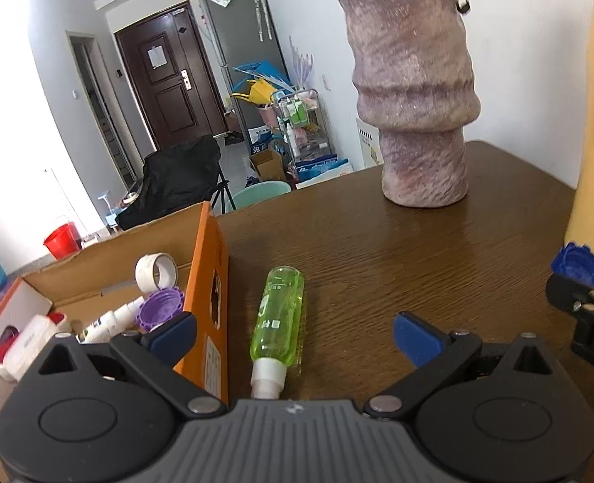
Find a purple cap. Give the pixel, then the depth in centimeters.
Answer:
(161, 308), 26.3 centimeters

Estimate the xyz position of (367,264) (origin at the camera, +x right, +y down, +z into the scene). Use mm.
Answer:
(64, 21, 276)

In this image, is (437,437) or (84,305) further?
(84,305)

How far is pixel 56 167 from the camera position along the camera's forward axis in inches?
77.25

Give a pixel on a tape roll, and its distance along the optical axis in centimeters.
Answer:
[157, 270], 29.3 centimeters

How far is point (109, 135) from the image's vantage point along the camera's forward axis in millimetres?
2926

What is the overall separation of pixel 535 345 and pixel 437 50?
24.4 cm

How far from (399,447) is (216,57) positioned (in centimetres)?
448.1

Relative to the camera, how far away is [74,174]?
6.734ft

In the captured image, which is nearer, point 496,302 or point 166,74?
point 496,302

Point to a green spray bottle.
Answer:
(278, 316)

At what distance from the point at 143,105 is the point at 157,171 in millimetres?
3054

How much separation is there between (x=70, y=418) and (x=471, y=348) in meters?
0.106

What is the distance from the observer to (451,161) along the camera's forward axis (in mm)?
285

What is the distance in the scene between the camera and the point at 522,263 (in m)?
0.218

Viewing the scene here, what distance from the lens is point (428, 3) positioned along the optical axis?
18.5cm

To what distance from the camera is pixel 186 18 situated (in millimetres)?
3185

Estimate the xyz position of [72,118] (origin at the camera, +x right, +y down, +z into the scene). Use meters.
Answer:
(-2.007, -1.089, 2.077)

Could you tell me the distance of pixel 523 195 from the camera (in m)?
0.290

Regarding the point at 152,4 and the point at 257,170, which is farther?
the point at 152,4

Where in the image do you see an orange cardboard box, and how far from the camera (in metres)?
[211, 277], 0.238 metres
